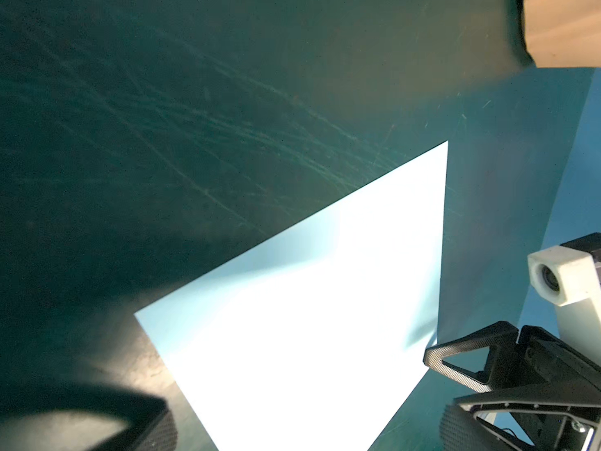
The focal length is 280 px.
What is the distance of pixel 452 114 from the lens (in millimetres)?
170

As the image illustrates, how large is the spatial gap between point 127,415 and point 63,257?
0.172 ft

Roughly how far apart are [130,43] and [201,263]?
2.24 inches

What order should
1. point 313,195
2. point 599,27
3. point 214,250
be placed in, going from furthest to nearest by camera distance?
1. point 599,27
2. point 313,195
3. point 214,250

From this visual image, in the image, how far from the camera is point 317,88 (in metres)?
0.106

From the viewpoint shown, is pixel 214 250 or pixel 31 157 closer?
pixel 31 157

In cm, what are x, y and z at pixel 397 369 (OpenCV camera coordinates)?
(7.6, 10.5, 20.5)

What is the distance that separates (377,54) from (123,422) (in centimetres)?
15.9

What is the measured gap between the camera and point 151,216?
8.0 cm

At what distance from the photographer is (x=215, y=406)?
10.6 centimetres

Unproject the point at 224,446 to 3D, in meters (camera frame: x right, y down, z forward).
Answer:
(-0.032, 0.088, 0.113)

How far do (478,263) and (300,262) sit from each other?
9.31 inches

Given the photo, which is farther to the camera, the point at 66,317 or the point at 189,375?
the point at 189,375

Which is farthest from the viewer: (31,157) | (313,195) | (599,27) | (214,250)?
(599,27)

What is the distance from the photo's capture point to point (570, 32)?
0.179 meters

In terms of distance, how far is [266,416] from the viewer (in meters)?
0.125

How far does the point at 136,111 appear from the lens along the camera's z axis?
0.240ft

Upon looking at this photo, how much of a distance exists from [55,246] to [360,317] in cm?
13.7

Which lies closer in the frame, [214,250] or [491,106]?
[214,250]

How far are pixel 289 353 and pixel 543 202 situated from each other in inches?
17.90

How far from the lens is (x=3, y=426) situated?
68 millimetres

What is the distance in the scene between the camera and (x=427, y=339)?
0.228 meters

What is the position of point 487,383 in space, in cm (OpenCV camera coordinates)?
(16.2, 12.8, 22.3)
